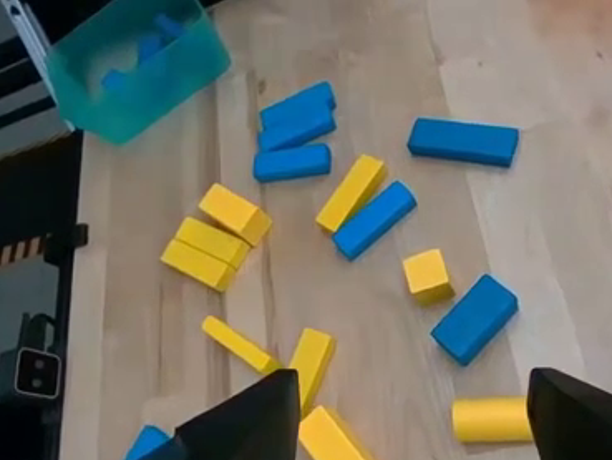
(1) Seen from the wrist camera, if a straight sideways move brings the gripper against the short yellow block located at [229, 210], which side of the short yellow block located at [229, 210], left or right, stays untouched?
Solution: left
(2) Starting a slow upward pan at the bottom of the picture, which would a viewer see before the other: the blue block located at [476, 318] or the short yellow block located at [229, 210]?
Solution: the blue block
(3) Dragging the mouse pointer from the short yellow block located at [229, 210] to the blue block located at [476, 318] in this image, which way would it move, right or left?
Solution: right
